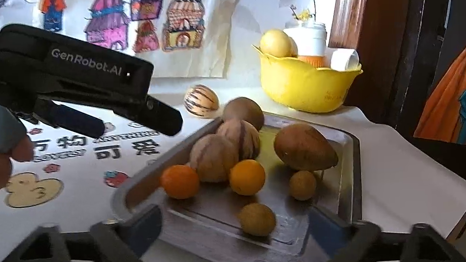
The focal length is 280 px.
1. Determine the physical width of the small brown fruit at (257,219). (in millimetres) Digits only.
31
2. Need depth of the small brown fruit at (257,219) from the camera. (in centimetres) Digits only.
20.6
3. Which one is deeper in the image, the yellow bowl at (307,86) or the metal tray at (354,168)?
yellow bowl
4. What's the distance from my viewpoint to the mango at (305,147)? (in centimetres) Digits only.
28.7
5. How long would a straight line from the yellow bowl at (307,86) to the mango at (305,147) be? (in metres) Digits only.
0.195
